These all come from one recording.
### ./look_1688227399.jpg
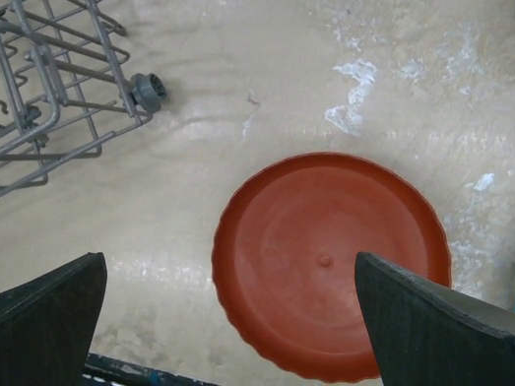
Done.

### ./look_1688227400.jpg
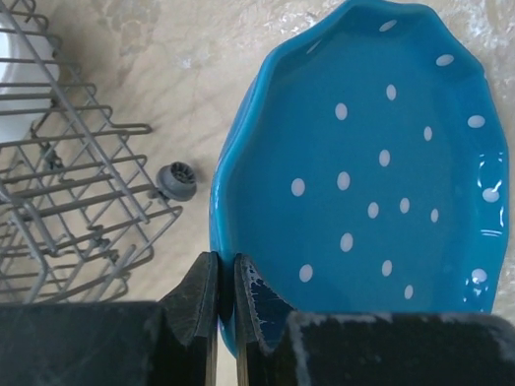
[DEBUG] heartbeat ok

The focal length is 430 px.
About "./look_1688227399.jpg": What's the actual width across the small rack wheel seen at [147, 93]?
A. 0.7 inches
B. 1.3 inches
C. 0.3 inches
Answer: B
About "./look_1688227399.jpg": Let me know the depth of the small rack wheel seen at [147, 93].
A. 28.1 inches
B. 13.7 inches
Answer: B
